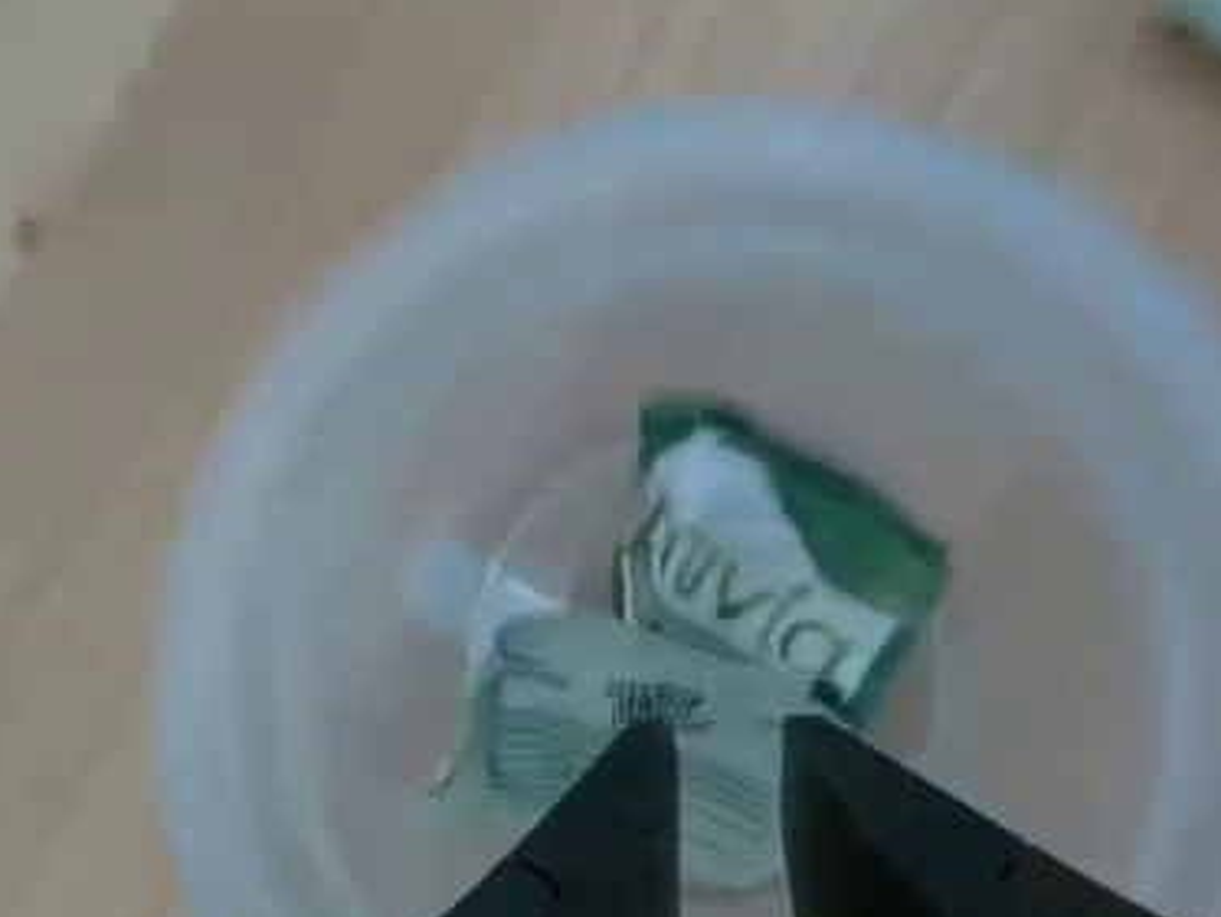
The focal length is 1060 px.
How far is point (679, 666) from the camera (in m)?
0.141
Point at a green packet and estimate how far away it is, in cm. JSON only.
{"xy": [777, 568], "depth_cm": 13.9}
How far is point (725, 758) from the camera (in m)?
0.141
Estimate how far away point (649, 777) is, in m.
0.090
